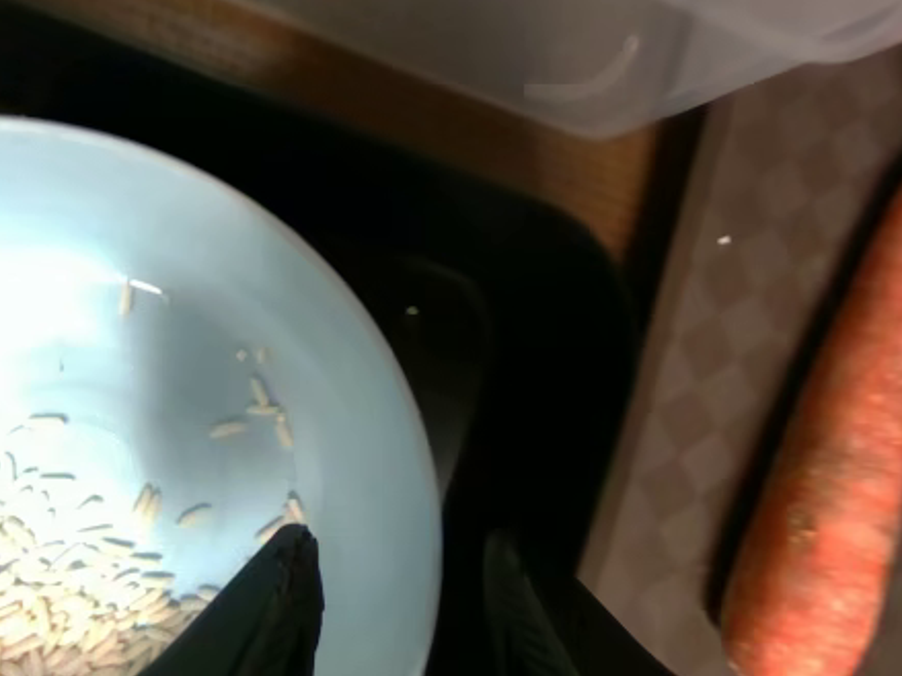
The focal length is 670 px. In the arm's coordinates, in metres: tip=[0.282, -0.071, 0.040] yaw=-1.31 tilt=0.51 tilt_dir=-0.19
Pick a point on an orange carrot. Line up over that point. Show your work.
Orange carrot: pixel (810, 578)
Where the gripper would land: (341, 487)
Error right in the picture ≈ 0.097 m
Error up in the picture ≈ -0.020 m
Picture right, in the arm's axes = (cos(yaw), sin(yaw)) = (cos(-1.31), sin(-1.31)) = (0.258, -0.966)
Picture up, in the arm's axes = (-sin(yaw), cos(yaw)) = (0.966, 0.258)
Move = error right × picture right + error up × picture up = 0.097 × (0.258, -0.966) + (-0.020) × (0.966, 0.258) = (0.006, -0.099) m
New position = tip + move = (0.282, -0.071) + (0.006, -0.099) = (0.288, -0.170) m
Distance to move = √(0.006² + (-0.099)²) = 0.099 m
Lined up already (within 0.02 m)? 0.099 ≥ 0.02, so no
